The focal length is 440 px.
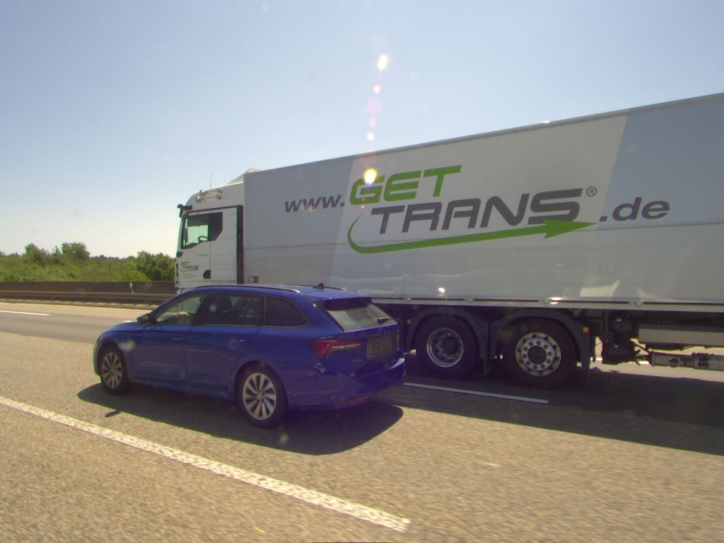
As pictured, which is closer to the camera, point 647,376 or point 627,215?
point 627,215

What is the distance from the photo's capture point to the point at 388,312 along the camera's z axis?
5004 mm

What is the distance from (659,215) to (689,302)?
3.55 feet

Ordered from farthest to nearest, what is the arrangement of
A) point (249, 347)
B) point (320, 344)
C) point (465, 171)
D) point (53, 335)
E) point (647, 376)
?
point (53, 335) > point (647, 376) > point (465, 171) > point (249, 347) > point (320, 344)

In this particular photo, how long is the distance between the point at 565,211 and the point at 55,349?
1048cm

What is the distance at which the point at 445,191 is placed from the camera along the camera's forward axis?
6.99 m

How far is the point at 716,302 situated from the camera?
17.4 ft

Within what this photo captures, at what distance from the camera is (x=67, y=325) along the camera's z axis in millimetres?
14633

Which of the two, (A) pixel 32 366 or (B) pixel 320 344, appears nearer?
(B) pixel 320 344

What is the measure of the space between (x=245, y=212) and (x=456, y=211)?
4341mm

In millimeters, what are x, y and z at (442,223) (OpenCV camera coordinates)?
(1247, -714, 6953)

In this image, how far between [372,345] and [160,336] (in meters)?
2.81

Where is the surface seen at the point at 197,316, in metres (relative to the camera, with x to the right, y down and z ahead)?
(-2.03, 0.54, 5.40)

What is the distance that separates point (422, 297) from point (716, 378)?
4.79 meters

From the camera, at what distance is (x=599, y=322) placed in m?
6.44

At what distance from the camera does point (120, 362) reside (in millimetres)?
5802

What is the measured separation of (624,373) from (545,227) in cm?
309

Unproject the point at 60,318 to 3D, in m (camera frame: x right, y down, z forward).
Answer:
(-11.90, 1.78, 17.15)

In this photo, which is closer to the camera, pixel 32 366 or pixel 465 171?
pixel 465 171

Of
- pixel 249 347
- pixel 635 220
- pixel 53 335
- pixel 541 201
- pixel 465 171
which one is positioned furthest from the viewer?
pixel 53 335

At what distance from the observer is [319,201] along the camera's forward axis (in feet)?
26.3

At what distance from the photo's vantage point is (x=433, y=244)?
7032 mm

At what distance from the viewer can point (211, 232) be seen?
951cm
